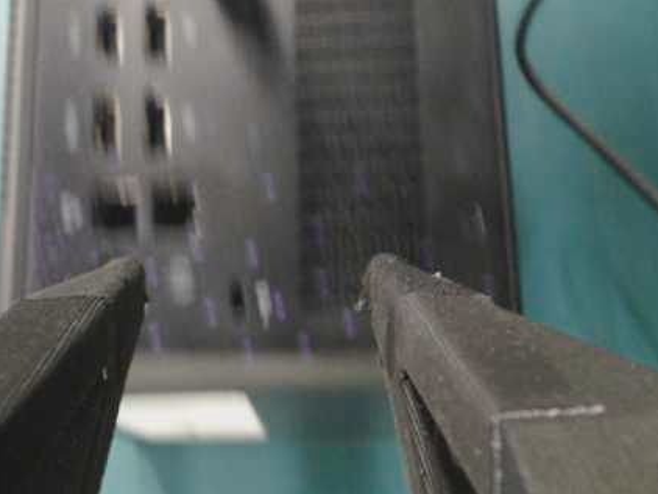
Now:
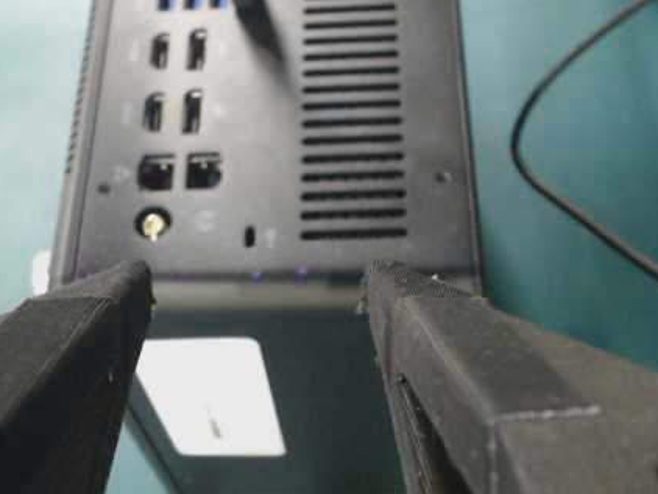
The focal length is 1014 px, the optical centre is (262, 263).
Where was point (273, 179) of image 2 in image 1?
[263, 217]
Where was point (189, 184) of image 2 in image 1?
[157, 225]
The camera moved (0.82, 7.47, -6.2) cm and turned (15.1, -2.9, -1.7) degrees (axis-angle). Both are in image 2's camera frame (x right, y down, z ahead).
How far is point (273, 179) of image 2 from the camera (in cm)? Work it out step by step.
Match in image 1: (263, 217)
Lens distortion: small
Corrected for the turn = (263, 217) rotated by (-15.1, 2.9, 1.7) degrees = (313, 489)
Disparity in y = 489 - 179 = 310 px
Pixels from centre = 489 - 263 = 226 px
Depth = (focal length * move down - pixels from centre * move ahead) / disparity = (1014 * 7.47 - 226 * (-6.2)) / 310 = (7574.58 - (-1401.2)) / 310 = 8975.78 / 310 = 29.0 cm
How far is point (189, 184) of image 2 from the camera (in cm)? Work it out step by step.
Match in image 1: (157, 225)
Lens distortion: small
Corrected for the turn = (157, 225) rotated by (-15.1, 2.9, 1.7) degrees = (204, 493)
Disparity in y = 493 - 184 = 309 px
Pixels from centre = 493 - 263 = 230 px
Depth = (focal length * move down - pixels from centre * move ahead) / disparity = (1014 * 7.47 - 230 * (-6.2)) / 309 = (7574.58 - (-1426)) / 309 = 9000.58 / 309 = 29.1 cm
